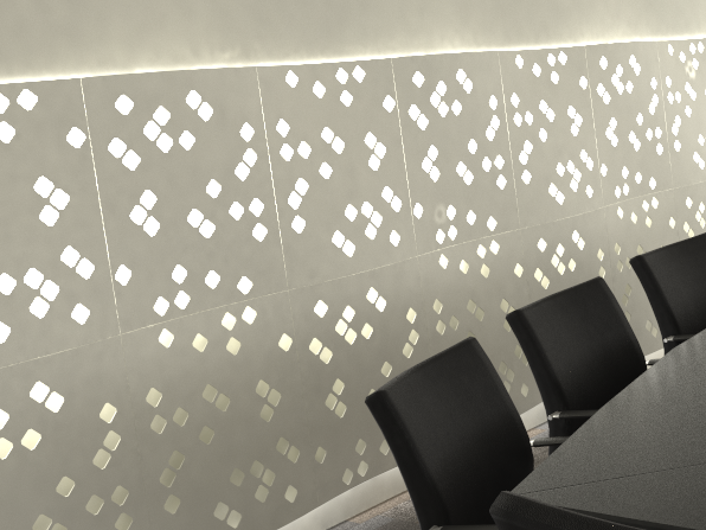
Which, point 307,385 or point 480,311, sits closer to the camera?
point 307,385

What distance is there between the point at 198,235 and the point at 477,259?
1.26 meters

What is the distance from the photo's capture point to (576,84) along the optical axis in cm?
423

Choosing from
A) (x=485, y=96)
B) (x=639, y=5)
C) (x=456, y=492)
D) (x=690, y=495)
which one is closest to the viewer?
(x=690, y=495)

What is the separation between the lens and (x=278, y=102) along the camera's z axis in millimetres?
3056

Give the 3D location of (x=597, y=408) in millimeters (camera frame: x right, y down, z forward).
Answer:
(533, 313, 2364)

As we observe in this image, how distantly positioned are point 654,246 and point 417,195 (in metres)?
1.59

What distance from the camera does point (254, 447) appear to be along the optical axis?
2.94 m

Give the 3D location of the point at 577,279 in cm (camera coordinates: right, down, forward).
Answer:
(87, 5, 418)

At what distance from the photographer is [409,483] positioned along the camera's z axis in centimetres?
167

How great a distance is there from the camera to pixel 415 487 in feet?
5.46

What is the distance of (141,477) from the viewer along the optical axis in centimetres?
266

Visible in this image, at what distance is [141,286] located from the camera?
8.81 feet

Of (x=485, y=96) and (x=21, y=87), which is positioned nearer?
(x=21, y=87)

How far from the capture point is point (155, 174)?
271cm

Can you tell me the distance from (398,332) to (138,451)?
1.05 meters

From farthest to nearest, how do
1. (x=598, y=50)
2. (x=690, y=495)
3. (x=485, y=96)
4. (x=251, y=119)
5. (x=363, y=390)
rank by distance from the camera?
(x=598, y=50) > (x=485, y=96) > (x=363, y=390) > (x=251, y=119) > (x=690, y=495)

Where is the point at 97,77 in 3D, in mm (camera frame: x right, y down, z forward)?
(-640, -470, 2586)

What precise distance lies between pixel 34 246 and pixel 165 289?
16.3 inches

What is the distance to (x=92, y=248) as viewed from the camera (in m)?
2.57

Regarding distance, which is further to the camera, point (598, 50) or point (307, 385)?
point (598, 50)

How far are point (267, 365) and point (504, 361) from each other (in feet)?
3.70

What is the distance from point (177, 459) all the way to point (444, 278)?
1208mm
